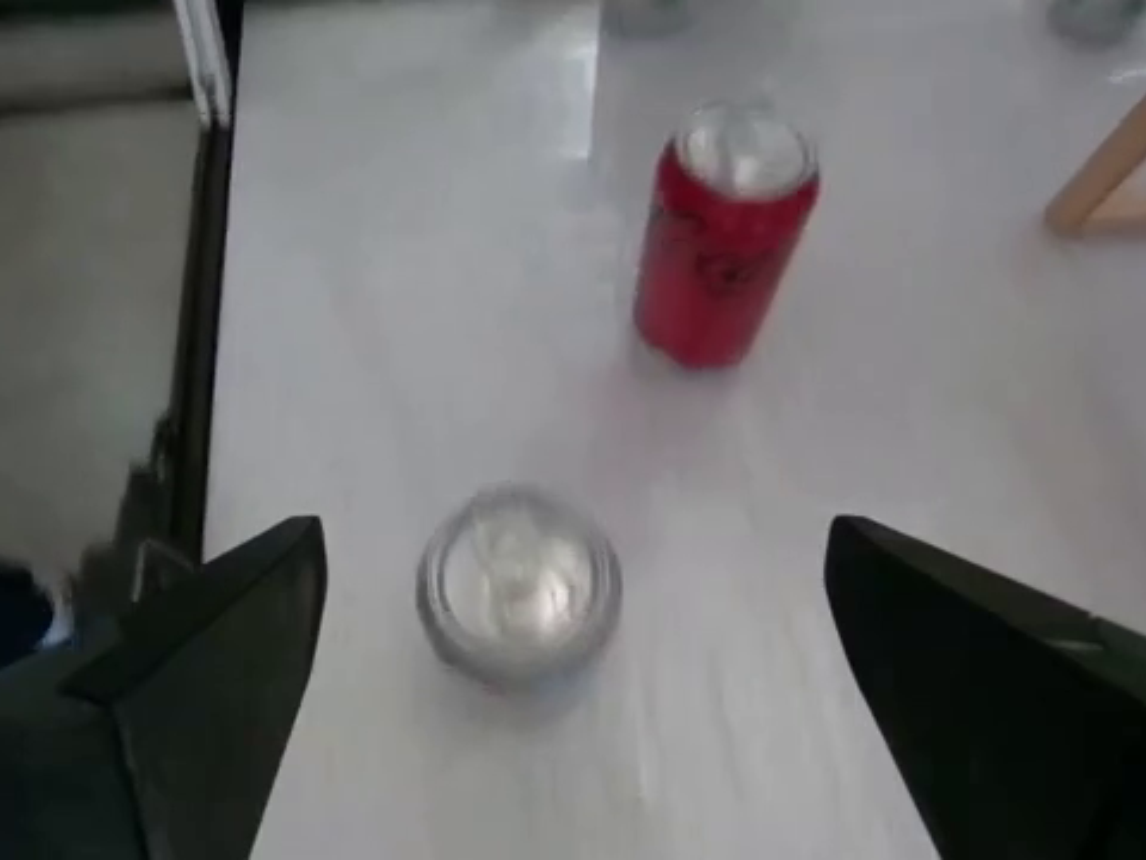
Which of the two gets the larger horizontal pixel coordinate, the red can at (736, 175) or the silver can at (519, 581)?
A) the red can B) the silver can
A
If a robot mixed up left and right and fetched what it thought was the left one of the red can at (736, 175) and the silver can at (519, 581) in this image, which would it bring, the red can at (736, 175) or the silver can at (519, 581)?
A) the silver can B) the red can
B
